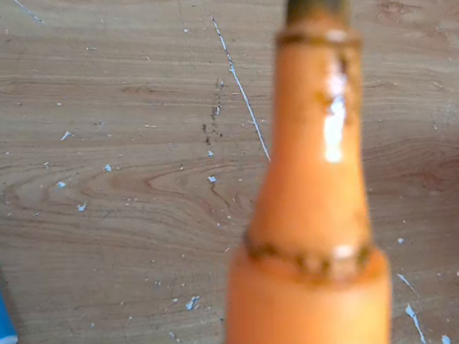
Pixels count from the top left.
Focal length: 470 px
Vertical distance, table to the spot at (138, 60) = 0.000 m
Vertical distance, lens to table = 0.265 m
